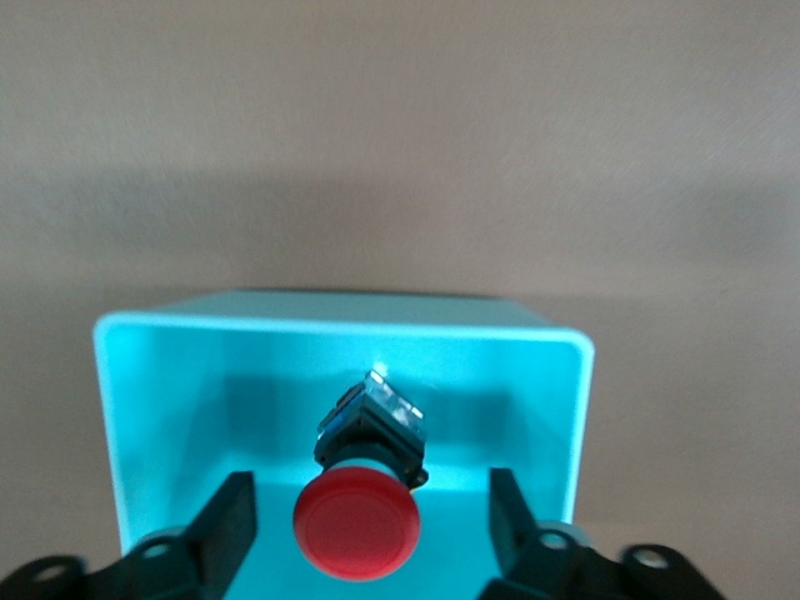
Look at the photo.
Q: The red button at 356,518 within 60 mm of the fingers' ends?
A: yes
